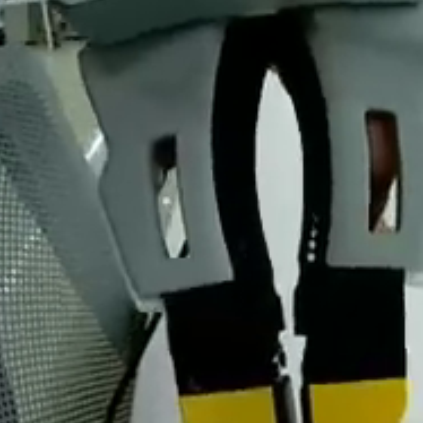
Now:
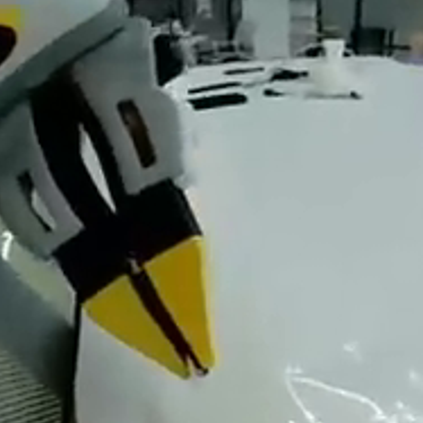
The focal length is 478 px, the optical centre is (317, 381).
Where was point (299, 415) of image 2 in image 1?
out of view
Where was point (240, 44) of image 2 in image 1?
hidden
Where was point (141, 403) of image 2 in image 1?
hidden
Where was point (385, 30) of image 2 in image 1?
out of view
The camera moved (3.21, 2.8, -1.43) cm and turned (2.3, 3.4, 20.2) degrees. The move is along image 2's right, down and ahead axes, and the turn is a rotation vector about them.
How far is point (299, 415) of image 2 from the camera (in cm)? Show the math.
Same point in image 1: out of view, so can't triangulate
Estimated depth ≈ 22.8 cm
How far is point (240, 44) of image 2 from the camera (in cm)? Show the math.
Same point in image 1: hidden, so can't triangulate
Estimated depth ≈ 451.2 cm
